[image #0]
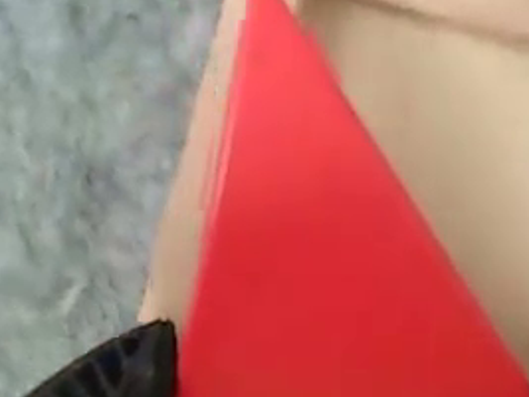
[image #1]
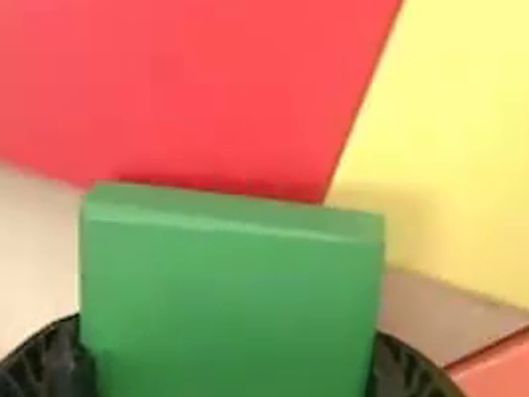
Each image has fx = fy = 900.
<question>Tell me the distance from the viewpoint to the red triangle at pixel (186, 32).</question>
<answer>11.0 cm</answer>
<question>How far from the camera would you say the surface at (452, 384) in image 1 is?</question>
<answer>10.8 cm</answer>
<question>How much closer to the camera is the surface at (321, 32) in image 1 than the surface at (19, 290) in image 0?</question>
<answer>2.5 cm</answer>
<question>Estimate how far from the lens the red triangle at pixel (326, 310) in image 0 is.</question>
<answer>11.1 cm</answer>
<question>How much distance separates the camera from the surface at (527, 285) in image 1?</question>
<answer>12.5 cm</answer>
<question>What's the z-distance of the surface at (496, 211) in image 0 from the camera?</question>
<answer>12.3 cm</answer>
